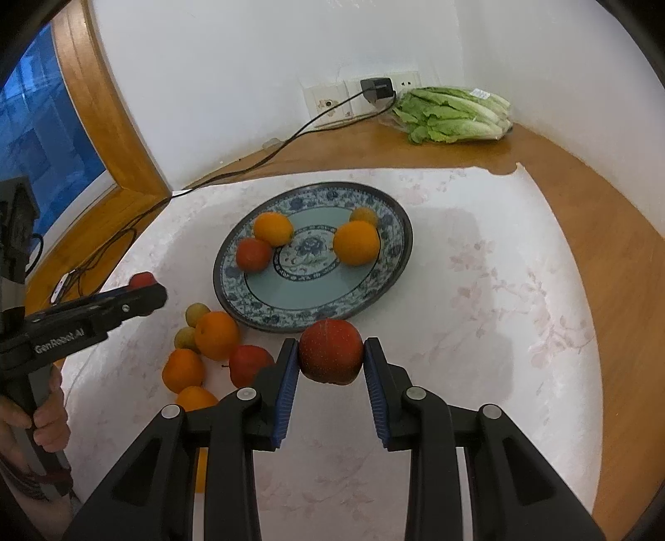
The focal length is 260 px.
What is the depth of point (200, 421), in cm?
6.6
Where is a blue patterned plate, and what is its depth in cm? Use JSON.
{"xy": [395, 232], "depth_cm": 20.6}
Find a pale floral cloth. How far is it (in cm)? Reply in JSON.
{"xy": [499, 291], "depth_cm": 15.9}
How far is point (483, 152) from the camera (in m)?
0.30
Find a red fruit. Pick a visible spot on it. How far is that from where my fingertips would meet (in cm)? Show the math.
Where the fingertips would meet: at (335, 350), depth: about 12.9 cm
Red fruit: at (252, 254), depth: about 20.4 cm
Forward = object depth - fingertip depth = 20.4 - 12.9 = 7.5 cm
Right of the fingertips: about -6.7 cm
Down from the fingertips: about -5.7 cm
Straight-line distance = sqrt(forward^2 + right^2 + down^2) = sqrt(7.5^2 + (-6.7)^2 + (-5.7)^2) = 11.6 cm
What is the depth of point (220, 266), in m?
0.22
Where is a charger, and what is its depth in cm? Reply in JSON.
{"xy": [377, 90], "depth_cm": 37.3}
